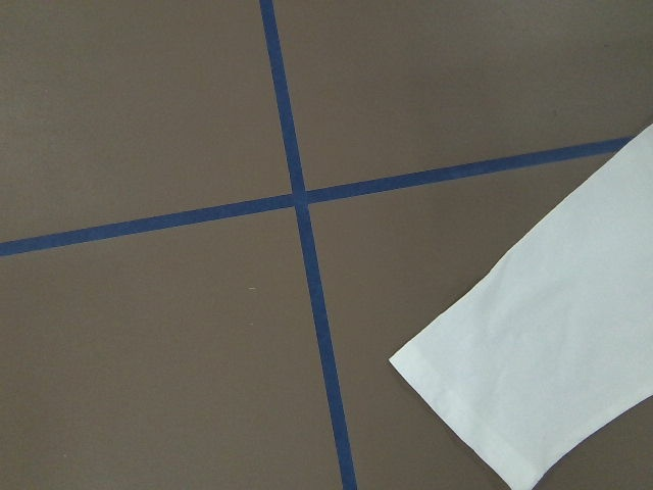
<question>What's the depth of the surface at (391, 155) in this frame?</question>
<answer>around 35.6 centimetres</answer>
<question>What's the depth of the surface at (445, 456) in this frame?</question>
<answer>around 34.3 centimetres</answer>
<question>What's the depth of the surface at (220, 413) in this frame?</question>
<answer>around 34.0 centimetres</answer>
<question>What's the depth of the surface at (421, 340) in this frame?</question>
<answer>around 34.2 centimetres</answer>
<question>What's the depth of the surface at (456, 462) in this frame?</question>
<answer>around 34.3 centimetres</answer>
